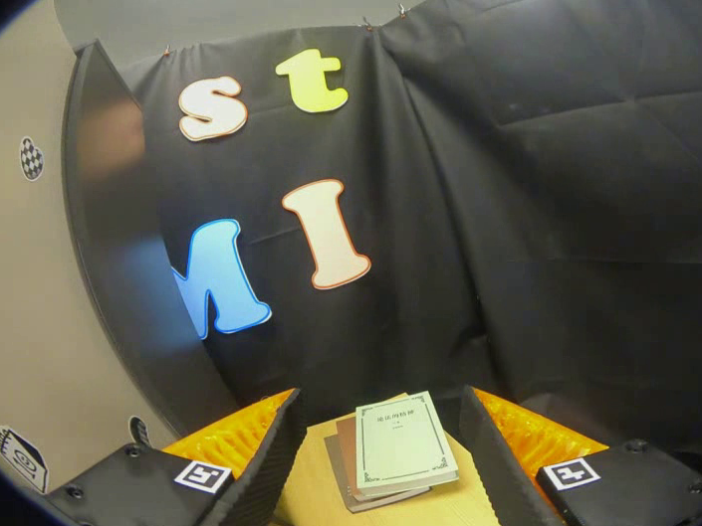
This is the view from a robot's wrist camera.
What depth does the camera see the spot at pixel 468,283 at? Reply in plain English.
That's 0.834 meters.
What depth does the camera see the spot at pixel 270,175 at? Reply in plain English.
That's 0.808 meters.
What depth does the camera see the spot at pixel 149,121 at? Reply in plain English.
That's 0.652 meters.
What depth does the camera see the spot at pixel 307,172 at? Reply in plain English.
That's 0.843 meters.
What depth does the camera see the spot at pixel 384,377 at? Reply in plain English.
That's 0.898 meters.
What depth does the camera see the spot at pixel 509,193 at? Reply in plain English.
That's 0.671 meters.
